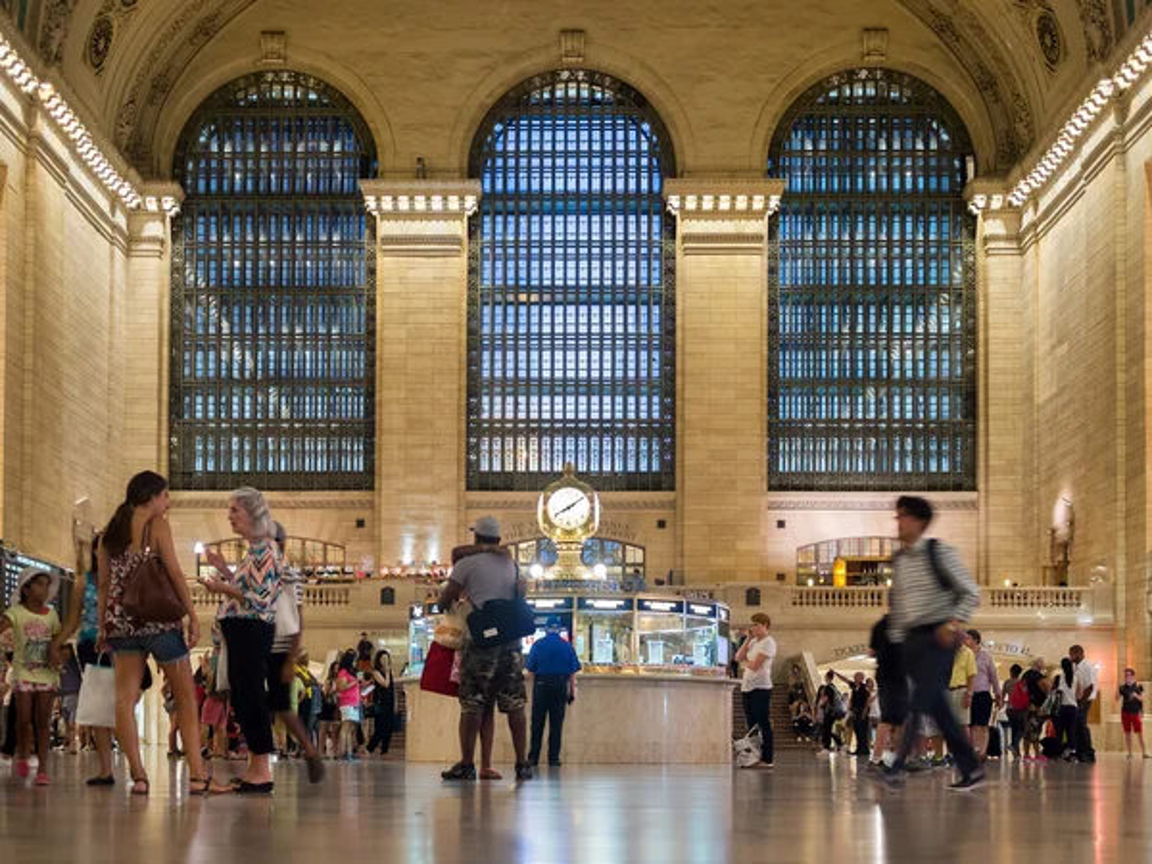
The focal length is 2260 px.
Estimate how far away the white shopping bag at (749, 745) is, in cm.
2023.4
